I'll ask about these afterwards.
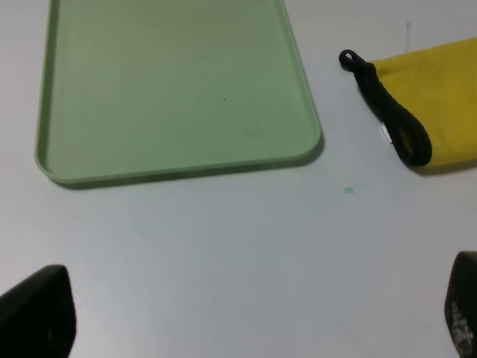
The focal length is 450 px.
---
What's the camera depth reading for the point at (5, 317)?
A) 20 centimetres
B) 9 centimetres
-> B) 9 centimetres
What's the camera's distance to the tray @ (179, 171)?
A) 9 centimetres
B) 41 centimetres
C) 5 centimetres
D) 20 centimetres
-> B) 41 centimetres
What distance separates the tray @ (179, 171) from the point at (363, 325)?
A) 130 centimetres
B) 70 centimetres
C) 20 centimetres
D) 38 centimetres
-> C) 20 centimetres
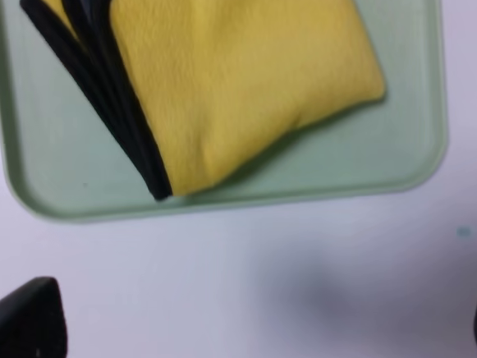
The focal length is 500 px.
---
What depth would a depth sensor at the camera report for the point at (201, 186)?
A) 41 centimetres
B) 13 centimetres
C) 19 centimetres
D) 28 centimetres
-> D) 28 centimetres
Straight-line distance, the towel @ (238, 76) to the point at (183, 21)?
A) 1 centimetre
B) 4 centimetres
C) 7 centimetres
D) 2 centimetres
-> B) 4 centimetres
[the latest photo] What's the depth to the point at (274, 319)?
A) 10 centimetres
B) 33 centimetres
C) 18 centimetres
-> B) 33 centimetres
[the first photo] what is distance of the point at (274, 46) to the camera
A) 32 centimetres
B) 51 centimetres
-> B) 51 centimetres
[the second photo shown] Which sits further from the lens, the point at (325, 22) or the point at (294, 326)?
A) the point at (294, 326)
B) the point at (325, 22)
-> A) the point at (294, 326)
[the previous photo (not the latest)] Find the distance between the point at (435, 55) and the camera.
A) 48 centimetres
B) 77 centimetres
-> A) 48 centimetres
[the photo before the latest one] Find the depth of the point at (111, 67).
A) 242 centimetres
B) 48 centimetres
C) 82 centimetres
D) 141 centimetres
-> B) 48 centimetres
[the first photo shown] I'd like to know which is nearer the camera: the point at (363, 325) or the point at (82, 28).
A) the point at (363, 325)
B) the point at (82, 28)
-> A) the point at (363, 325)
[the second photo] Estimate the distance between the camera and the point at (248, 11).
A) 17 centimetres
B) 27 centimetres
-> B) 27 centimetres
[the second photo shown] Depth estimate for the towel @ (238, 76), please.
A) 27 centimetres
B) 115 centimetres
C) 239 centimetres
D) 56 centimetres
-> A) 27 centimetres
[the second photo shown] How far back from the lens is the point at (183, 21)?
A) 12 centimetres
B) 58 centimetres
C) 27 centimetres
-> C) 27 centimetres
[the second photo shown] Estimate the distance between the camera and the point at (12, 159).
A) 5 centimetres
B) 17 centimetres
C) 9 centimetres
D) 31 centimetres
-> D) 31 centimetres
